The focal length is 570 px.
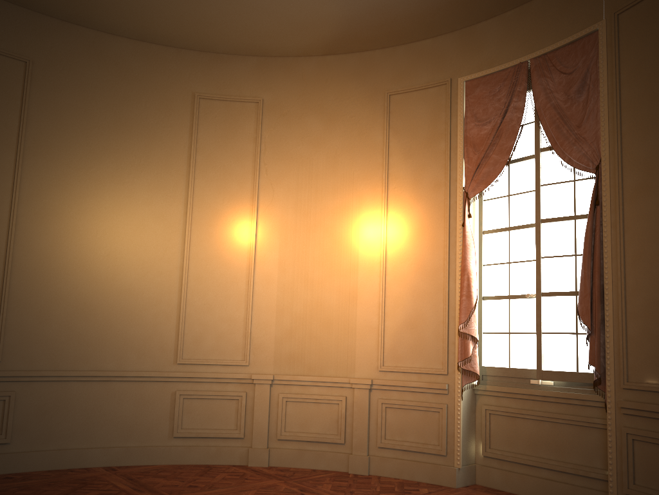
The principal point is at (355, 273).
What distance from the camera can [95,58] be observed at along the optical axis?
5708 millimetres

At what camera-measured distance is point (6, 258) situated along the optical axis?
512 cm

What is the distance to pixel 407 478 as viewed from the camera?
5222 mm

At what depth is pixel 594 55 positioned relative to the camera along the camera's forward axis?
4.49 m

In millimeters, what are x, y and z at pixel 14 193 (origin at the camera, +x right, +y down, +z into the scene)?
(-3111, -736, 5201)

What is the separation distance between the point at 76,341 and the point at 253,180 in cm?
233

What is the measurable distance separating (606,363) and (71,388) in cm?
466

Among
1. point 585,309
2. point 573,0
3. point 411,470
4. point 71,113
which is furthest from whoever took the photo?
point 71,113

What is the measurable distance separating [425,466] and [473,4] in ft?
13.7

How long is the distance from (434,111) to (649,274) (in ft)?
8.60

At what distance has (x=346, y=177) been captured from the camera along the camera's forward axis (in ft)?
19.2

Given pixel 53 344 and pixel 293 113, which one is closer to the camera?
pixel 53 344

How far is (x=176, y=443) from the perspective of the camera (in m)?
5.61

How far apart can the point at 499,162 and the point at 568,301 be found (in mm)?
1369

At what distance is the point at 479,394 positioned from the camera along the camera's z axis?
525 centimetres

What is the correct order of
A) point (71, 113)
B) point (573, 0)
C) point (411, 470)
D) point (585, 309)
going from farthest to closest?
1. point (71, 113)
2. point (411, 470)
3. point (573, 0)
4. point (585, 309)

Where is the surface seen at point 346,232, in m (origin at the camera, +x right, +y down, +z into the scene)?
(-0.09, -0.41, 5.79)

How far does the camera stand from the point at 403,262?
5534mm

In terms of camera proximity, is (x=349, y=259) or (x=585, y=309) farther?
(x=349, y=259)

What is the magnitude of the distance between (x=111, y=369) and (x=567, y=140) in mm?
4614

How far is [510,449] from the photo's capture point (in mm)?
4953

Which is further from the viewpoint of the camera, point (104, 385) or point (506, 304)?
point (104, 385)

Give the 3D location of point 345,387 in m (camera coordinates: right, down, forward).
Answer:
(-0.10, 1.11, 5.59)
